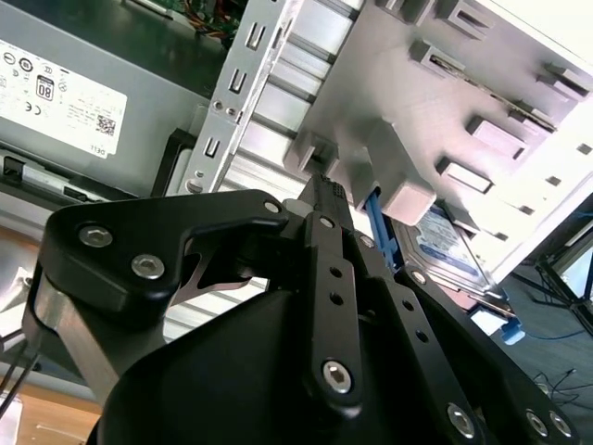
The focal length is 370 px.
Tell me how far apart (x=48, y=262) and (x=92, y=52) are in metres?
0.157

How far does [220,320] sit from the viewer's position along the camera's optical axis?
7.6cm

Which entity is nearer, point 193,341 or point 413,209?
point 193,341

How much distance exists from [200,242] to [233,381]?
0.134 ft

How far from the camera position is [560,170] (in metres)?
0.377

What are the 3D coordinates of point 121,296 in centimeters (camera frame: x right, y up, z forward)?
(-3.3, -1.4, 6.8)

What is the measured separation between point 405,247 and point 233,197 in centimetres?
19.3

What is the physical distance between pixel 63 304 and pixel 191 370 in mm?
34

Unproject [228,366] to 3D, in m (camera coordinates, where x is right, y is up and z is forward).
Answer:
(-0.012, -0.026, 0.065)

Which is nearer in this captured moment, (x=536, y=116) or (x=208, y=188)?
(x=208, y=188)

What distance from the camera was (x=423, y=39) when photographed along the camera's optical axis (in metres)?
0.313

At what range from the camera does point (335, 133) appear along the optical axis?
360mm

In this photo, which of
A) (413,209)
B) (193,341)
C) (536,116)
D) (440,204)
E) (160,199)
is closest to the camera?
(193,341)

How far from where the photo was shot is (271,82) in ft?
1.123

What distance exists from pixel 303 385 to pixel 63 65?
208mm

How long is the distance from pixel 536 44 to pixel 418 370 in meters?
0.349

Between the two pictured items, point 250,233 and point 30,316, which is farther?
point 250,233

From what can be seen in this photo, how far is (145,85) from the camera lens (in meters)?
0.193

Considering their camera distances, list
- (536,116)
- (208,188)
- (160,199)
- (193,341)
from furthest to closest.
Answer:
(536,116) > (208,188) > (160,199) > (193,341)

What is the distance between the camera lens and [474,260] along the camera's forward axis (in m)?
0.317

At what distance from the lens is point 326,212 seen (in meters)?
0.134

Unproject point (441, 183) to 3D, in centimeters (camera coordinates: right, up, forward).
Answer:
(15.2, 3.9, 38.0)

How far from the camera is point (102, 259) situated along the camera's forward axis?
2.80 inches
